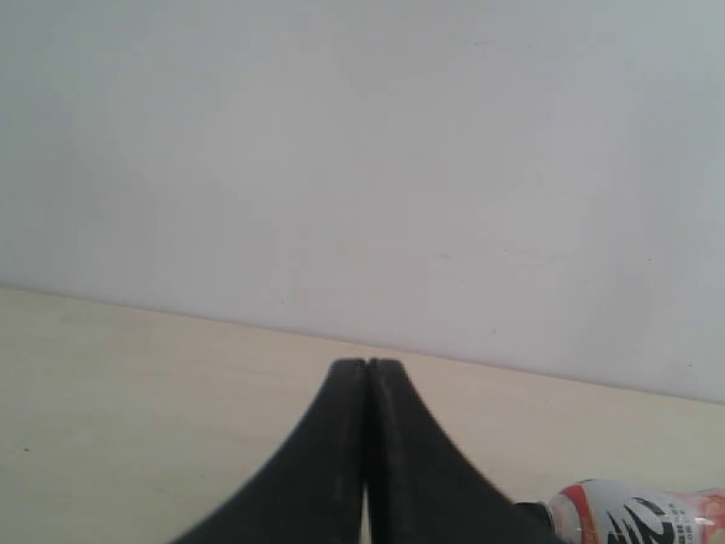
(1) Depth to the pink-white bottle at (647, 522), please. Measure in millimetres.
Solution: 406 millimeters.
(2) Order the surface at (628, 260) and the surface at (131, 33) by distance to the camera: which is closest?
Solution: The surface at (131, 33).
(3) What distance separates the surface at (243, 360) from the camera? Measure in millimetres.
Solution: 640 millimeters.
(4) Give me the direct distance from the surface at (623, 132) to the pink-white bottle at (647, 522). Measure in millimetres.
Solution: 389 millimeters.
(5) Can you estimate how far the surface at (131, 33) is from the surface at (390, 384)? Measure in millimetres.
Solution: 597 millimeters.
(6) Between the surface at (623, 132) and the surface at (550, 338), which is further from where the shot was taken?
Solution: The surface at (550, 338).
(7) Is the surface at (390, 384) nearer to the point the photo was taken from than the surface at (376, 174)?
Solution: Yes.
